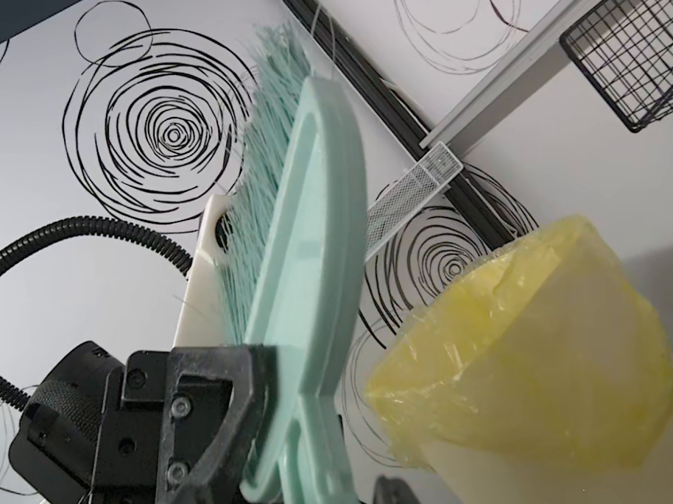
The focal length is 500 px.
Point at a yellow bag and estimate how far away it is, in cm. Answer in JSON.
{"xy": [529, 366], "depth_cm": 35.4}
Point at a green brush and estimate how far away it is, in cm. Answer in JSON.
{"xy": [293, 271], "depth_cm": 13.0}
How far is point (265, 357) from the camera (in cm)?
14.0
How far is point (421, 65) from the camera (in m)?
0.761
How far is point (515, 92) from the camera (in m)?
0.666
